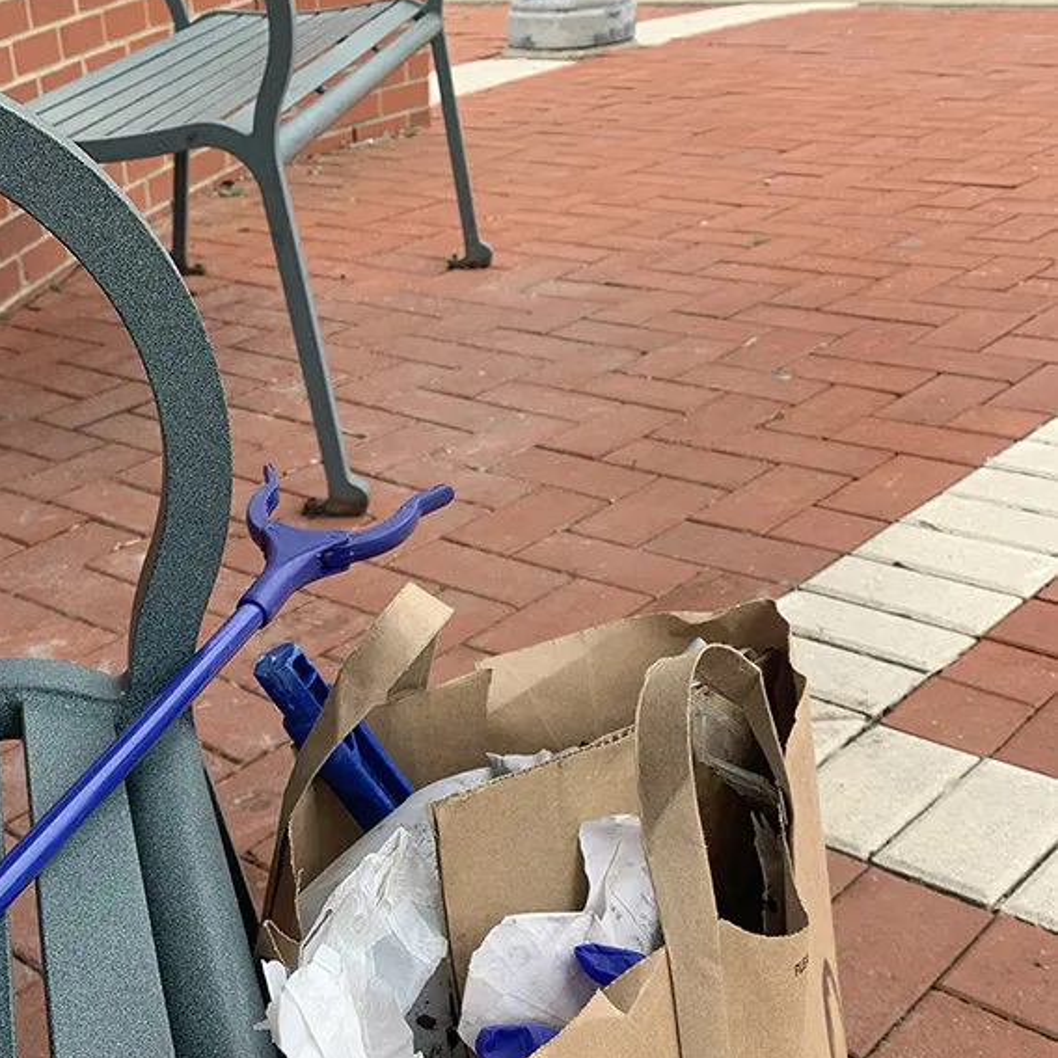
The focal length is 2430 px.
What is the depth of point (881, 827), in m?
1.826
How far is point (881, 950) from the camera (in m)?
1.699
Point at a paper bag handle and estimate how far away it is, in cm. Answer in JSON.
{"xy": [691, 865], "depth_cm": 102.5}
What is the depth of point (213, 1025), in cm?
109.7
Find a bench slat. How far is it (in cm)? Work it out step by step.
Position in the image: (213, 73)
Endpoints: (45, 122), (414, 12)
Apparent span = √((414 - 45)² + (122 - 12)²) = 385 px
Real span ≈ 41.0 cm
Depth = focal length × real span / apparent span = 2430 × 41.0 / 385 = 258.8 cm
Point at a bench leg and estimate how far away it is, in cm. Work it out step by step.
Position in the image: (310, 349)
Endpoints: (267, 159), (347, 516)
Apparent span = √((347 - 267)² + (516 - 159)²) = 366 px
Real span ≈ 37.2 cm
Depth = focal length × real span / apparent span = 2430 × 37.2 / 366 = 247.0 cm
